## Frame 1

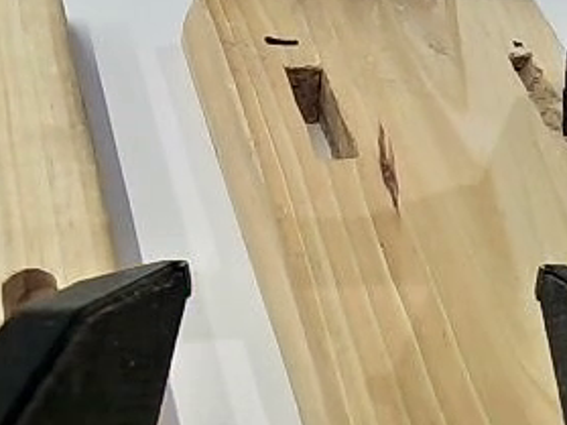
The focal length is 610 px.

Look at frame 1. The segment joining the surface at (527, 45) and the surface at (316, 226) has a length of 12.3 centimeters.
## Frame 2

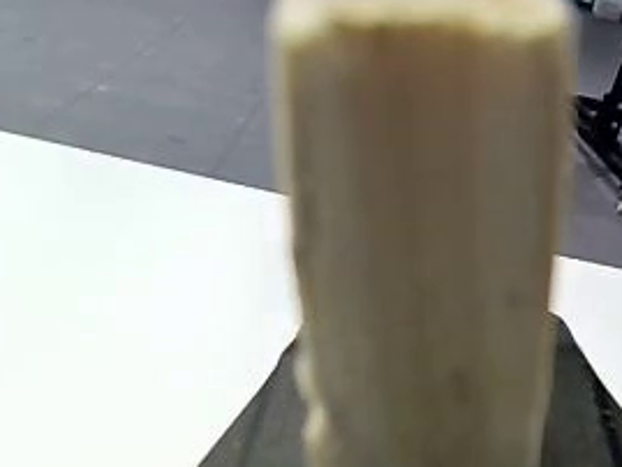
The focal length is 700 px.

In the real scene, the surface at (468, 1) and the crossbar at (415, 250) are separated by 1.8 centimeters, point to point.
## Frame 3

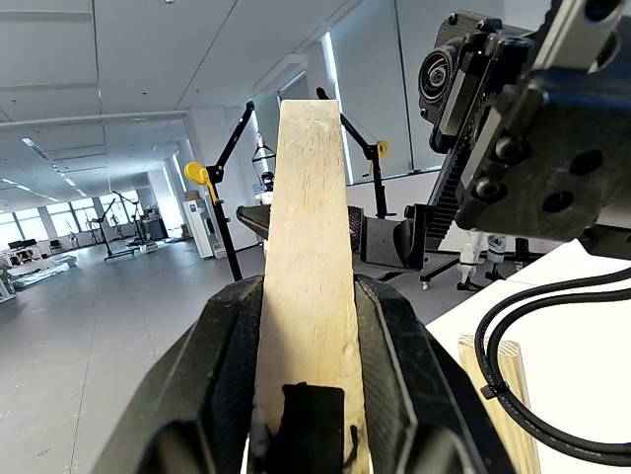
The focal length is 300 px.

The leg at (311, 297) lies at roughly 8.7 centimeters from the camera.
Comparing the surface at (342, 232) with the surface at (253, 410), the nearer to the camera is the surface at (253, 410).
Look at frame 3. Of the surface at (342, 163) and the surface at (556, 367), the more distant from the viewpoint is the surface at (556, 367).
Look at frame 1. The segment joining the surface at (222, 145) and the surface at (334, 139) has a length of 3.4 centimeters.
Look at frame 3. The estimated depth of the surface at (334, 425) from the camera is 6.8 centimeters.
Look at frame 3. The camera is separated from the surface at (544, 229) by 8.8 centimeters.
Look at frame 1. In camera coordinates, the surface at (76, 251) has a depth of 15.2 centimeters.
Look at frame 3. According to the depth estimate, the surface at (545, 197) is 8.3 centimeters from the camera.
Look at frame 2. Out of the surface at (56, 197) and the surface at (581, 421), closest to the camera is the surface at (581, 421).
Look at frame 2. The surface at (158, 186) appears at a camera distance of 45.9 centimeters.
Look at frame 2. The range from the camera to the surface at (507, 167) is 5.0 centimeters.
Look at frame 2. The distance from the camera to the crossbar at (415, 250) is 5.2 centimeters.
